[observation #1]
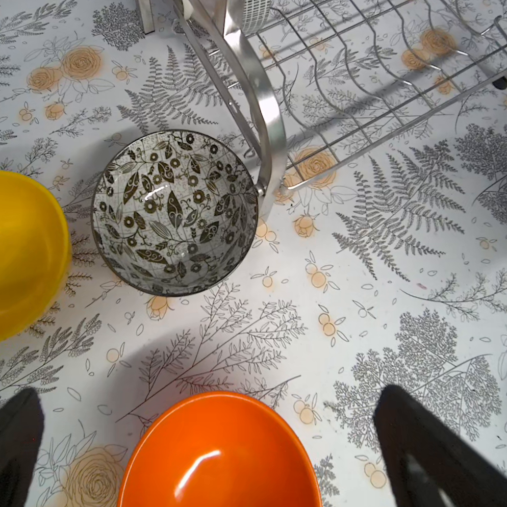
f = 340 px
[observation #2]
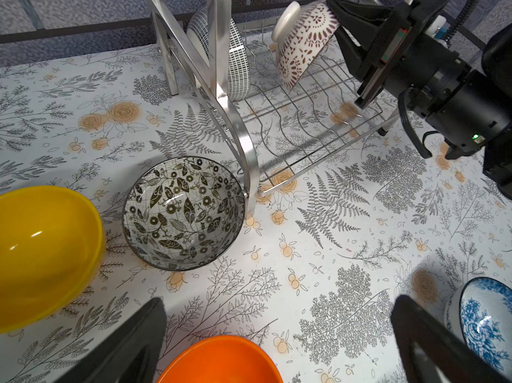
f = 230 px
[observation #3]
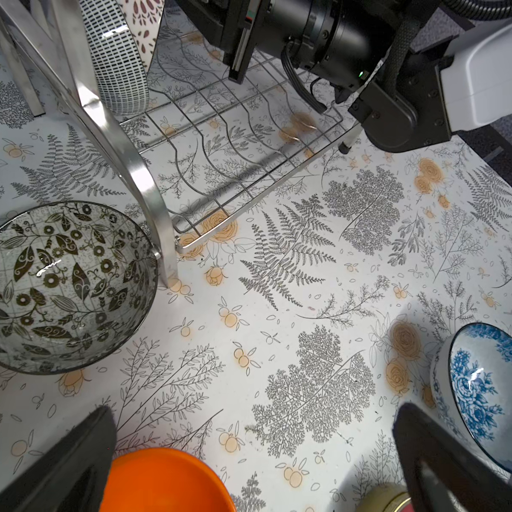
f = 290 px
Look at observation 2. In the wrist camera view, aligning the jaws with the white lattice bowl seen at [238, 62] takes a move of 4.5 cm left and 7.5 cm up.
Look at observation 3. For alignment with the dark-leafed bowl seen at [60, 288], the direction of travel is left.
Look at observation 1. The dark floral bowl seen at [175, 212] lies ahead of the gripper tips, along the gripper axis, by 19.7 cm.
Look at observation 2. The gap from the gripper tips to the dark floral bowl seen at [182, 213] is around 22.0 cm.
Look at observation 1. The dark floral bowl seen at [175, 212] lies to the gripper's left.
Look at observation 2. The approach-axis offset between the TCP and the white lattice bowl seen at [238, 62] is 23.9 cm.
